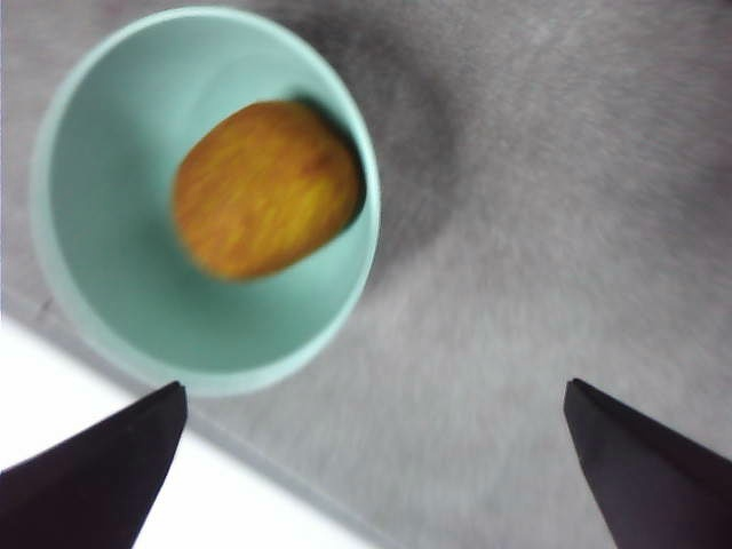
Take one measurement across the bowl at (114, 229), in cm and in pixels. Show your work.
Physical span ≈ 11.9 cm
Opposite edges: (31, 201), (379, 201)
Span in the image = 379 - 31 = 348 px
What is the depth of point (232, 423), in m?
0.24
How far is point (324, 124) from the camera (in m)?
0.18
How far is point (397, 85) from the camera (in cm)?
20.3
